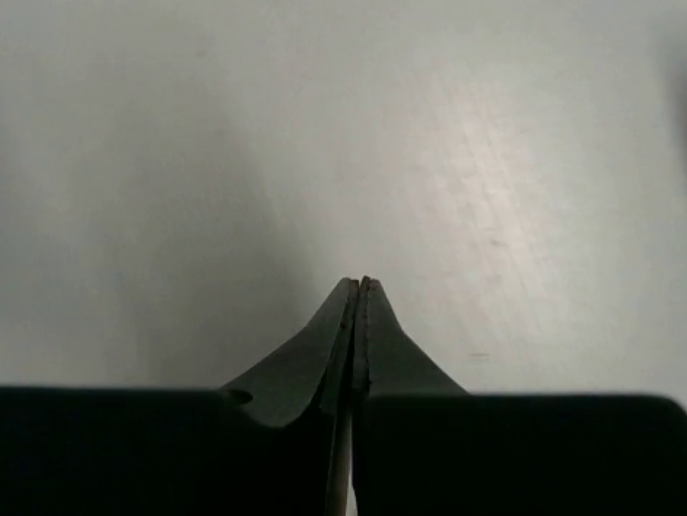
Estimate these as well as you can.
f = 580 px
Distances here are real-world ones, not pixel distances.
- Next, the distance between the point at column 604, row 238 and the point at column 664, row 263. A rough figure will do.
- 1 inch
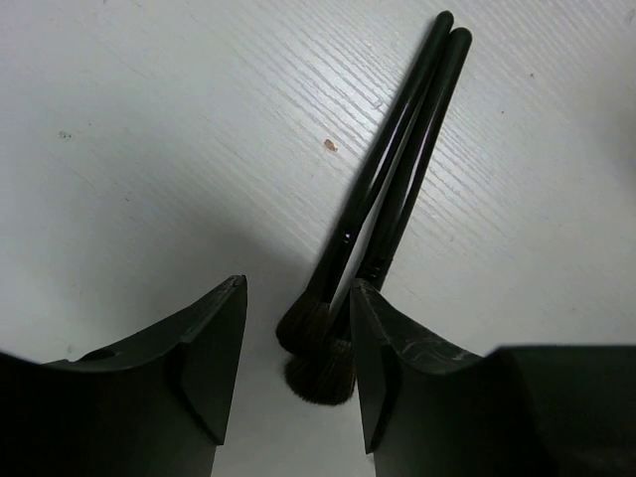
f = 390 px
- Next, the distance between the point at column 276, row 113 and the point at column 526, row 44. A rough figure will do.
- 5 inches
